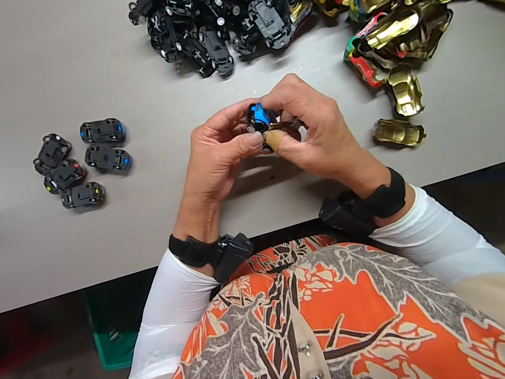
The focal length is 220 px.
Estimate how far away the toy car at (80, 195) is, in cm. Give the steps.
Edges: (60, 198), (105, 192)
Actual span: about 6.9 cm
Span in the image = sqrt((105 - 60)^2 + (198 - 192)^2) = 45 px
Distance = focal length * actual span / span in the image = 220 * 6.9 / 45 = 33.7 cm
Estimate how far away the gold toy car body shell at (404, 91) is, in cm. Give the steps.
Edges: (397, 67), (413, 116)
Actual span: about 6.7 cm
Span in the image = sqrt((413 - 397)^2 + (116 - 67)^2) = 52 px
Distance = focal length * actual span / span in the image = 220 * 6.7 / 52 = 28.3 cm
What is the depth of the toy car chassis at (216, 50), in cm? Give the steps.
Edges: (205, 26), (229, 74)
Actual span: about 7.5 cm
Span in the image = sqrt((229 - 205)^2 + (74 - 26)^2) = 54 px
Distance = focal length * actual span / span in the image = 220 * 7.5 / 54 = 30.6 cm
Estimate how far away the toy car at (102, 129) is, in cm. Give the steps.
Edges: (79, 131), (126, 131)
Actual span: about 6.8 cm
Span in the image = 126 - 79 = 47 px
Distance = focal length * actual span / span in the image = 220 * 6.8 / 47 = 31.8 cm
